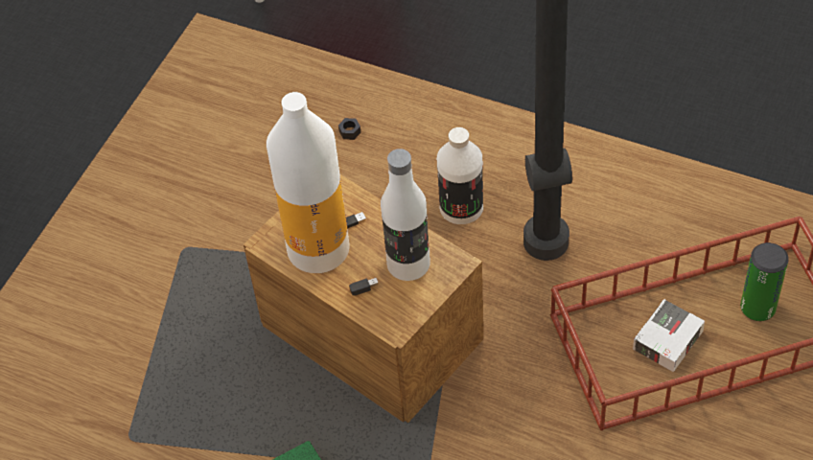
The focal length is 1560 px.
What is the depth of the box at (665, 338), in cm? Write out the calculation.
True size ~ 9.2 cm
Edge pixels: (651, 358), (686, 310)
Size in pixels = sqrt((686 - 651)**2 + (358 - 310)**2) = 59 px
Distance = focal length * true size / size in pixels = 1560 * 9.2 / 59 = 243.3 cm
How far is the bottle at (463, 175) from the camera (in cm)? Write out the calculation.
True size ~ 6.7 cm
Edge pixels: (438, 175), (482, 175)
Size in pixels = 482 - 438 = 44 px
Distance = focal length * true size / size in pixels = 1560 * 6.7 / 44 = 237.5 cm
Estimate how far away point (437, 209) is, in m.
2.47
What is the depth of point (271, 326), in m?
2.33
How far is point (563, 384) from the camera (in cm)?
226.9
